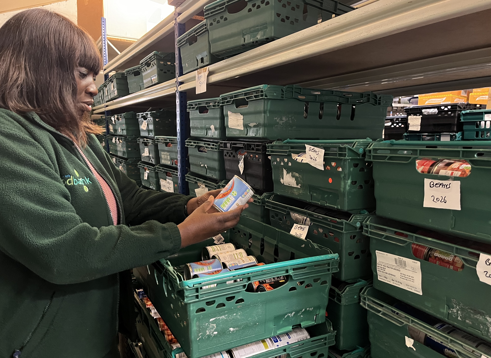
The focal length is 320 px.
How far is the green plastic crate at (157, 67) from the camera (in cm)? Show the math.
Edges: (154, 50), (154, 85)
Physical size ~ 24.2 cm
Apparent size = 85 - 50 = 35 px
Depth = focal length * physical size / apparent size = 320 * 24.2 / 35 = 221.3 cm
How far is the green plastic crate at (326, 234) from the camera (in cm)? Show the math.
Edges: (270, 224), (369, 242)
Physical size ~ 33.2 cm
Apparent size = sqrt((369 - 270)**2 + (242 - 224)**2) = 101 px
Depth = focal length * physical size / apparent size = 320 * 33.2 / 101 = 105.2 cm
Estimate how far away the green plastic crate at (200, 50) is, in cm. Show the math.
Edges: (189, 29), (203, 67)
Physical size ~ 20.7 cm
Apparent size = sqrt((203 - 189)**2 + (67 - 29)**2) = 40 px
Depth = focal length * physical size / apparent size = 320 * 20.7 / 40 = 165.6 cm
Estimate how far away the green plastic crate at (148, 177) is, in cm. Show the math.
Edges: (146, 161), (152, 189)
Physical size ~ 24.0 cm
Apparent size = sqrt((152 - 146)**2 + (189 - 161)**2) = 29 px
Depth = focal length * physical size / apparent size = 320 * 24.0 / 29 = 264.8 cm
